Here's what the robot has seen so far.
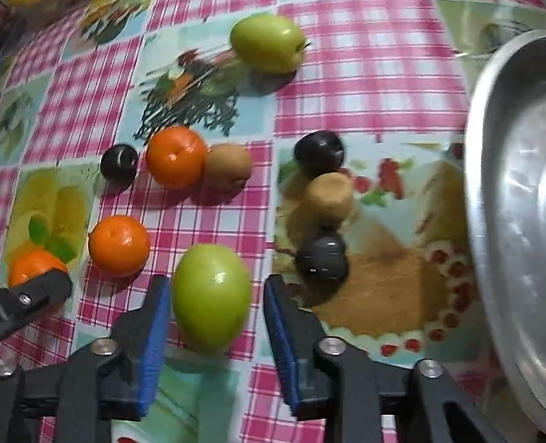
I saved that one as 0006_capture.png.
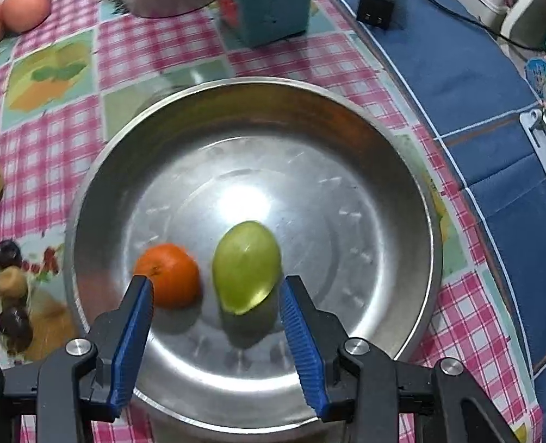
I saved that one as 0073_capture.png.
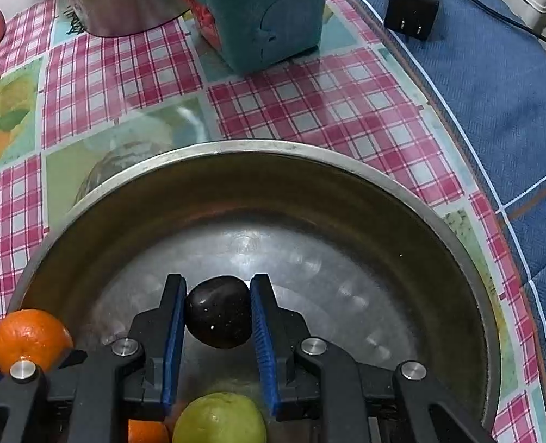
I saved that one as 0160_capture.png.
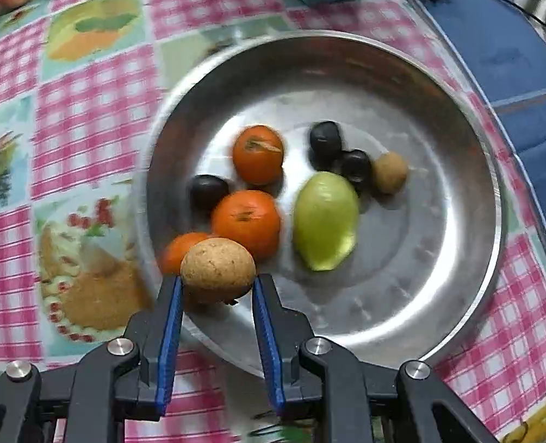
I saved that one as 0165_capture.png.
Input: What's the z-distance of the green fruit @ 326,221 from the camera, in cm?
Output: 17.0 cm
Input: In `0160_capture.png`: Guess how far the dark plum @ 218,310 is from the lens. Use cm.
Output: 11.1 cm
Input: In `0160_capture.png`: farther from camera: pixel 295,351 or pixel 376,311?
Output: Pixel 376,311
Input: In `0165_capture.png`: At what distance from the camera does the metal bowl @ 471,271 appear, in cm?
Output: 17.6 cm
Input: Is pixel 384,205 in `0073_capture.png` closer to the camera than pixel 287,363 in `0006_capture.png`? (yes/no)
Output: No
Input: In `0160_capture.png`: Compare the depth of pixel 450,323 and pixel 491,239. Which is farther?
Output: Pixel 491,239
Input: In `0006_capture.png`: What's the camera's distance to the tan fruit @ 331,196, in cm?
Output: 15.0 cm
